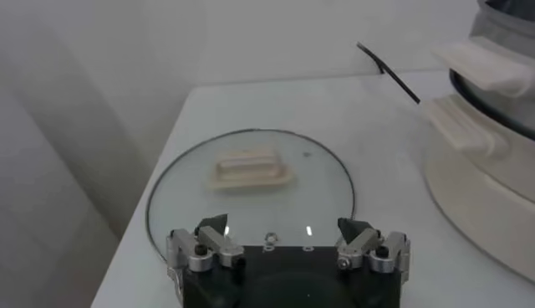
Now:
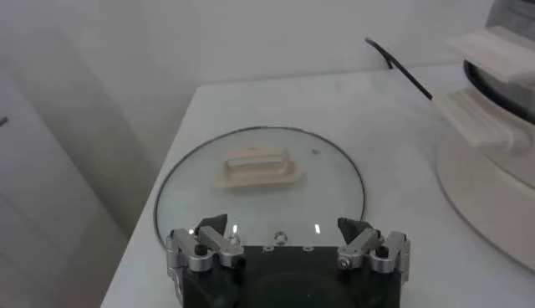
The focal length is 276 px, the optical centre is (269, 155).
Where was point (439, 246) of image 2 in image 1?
[425, 247]
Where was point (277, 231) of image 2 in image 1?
[267, 232]
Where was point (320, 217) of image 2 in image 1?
[312, 218]
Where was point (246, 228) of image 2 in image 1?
[237, 229]
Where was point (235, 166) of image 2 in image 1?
[227, 167]
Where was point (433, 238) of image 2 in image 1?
[420, 239]
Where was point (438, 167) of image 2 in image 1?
[425, 170]
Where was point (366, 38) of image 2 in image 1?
[358, 44]
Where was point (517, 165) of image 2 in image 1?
[497, 168]
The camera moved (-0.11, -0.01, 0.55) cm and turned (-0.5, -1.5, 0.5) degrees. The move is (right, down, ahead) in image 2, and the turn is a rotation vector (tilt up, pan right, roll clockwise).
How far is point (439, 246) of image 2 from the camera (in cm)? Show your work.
In image 1: (425, 247)
Lens distortion: small
Corrected for the turn = (425, 247) rotated by (0.5, 1.5, -0.5) degrees = (435, 244)
Parallax in x = 435 − 439 = -4 px, too small to triangulate
Depth by eye ≈ 28.8 cm
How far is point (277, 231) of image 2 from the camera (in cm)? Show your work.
In image 1: (267, 232)
Lens distortion: small
Corrected for the turn = (267, 232) rotated by (0.5, 1.5, -0.5) degrees = (275, 229)
Parallax in x = 275 − 277 = -2 px, too small to triangulate
Depth by eye ≈ 31.4 cm
